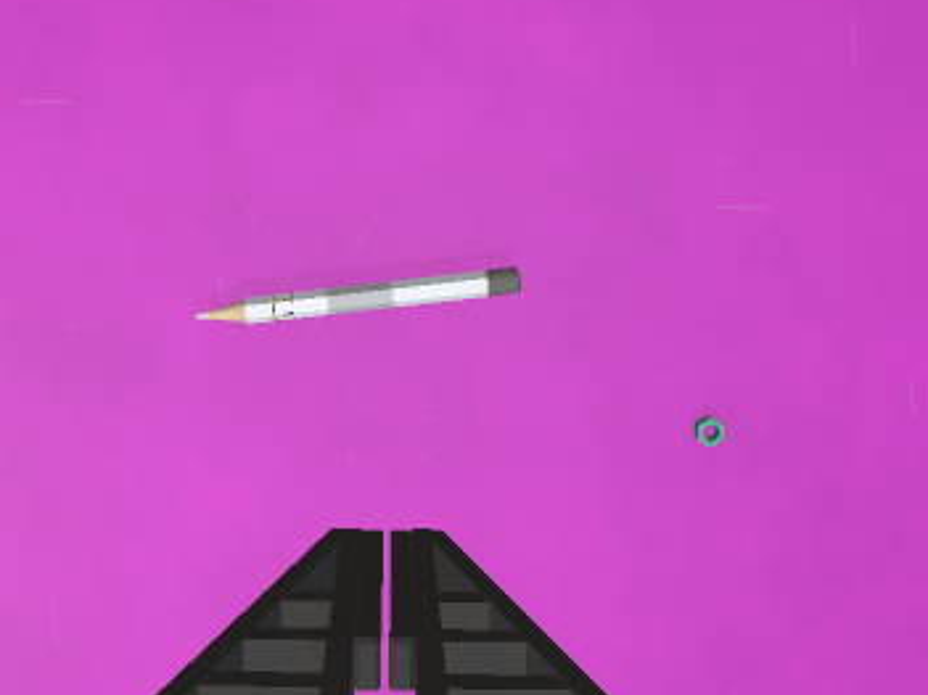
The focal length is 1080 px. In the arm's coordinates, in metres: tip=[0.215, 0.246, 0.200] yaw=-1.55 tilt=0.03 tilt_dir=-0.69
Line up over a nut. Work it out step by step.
Nut: pixel (717, 432)
Where the gripper would land: (376, 274)
Offset right in the picture ≈ 0.132 m
Offset up in the picture ≈ -0.060 m
Picture right, in the arm's axes = (cos(yaw), sin(yaw)) = (cos(-1.55), sin(-1.55)) = (0.021, -1.000)
Picture up, in the arm's axes = (-sin(yaw), cos(yaw)) = (1.000, 0.021)
Move = offset right * picture right + offset up * picture up = 0.132 * (0.021, -1.000) + (-0.060) * (1.000, 0.021) = (-0.057, -0.133) m
Target = tip + move = (0.215, 0.246) + (-0.057, -0.133) = (0.158, 0.113) m
Distance to move = sqrt((-0.057)^2 + (-0.133)^2) = 0.145 m
Lined up to begin with (within 0.02 m)? 0.145 >= 0.02, so no
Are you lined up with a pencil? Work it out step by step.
Pencil: pixel (371, 297)
Where the gripper would land: (376, 274)
Offset right in the picture ≈ -0.002 m
Offset up in the picture ≈ -0.007 m
Picture right, in the arm's axes = (cos(yaw), sin(yaw)) = (cos(-1.55), sin(-1.55)) = (0.021, -1.000)
Picture up, in the arm's axes = (-sin(yaw), cos(yaw)) = (1.000, 0.021)
Move = offset right * picture right + offset up * picture up = -0.002 * (0.021, -1.000) + (-0.007) * (1.000, 0.021) = (-0.007, 0.002) m
Target = tip + move = (0.215, 0.246) + (-0.007, 0.002) = (0.208, 0.248) m
Distance to move = sqrt((-0.007)^2 + 0.002^2) = 0.007 m
Lined up (within 0.02 m)? 0.007 < 0.02, so yes
